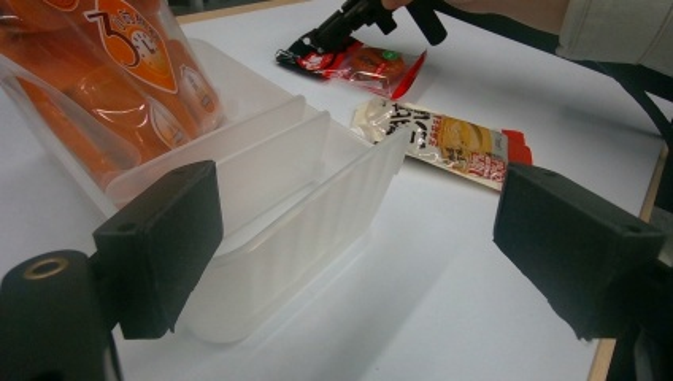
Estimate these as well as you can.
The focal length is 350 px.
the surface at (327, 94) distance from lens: 36 centimetres
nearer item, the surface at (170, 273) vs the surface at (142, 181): the surface at (170, 273)
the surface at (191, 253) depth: 8 centimetres
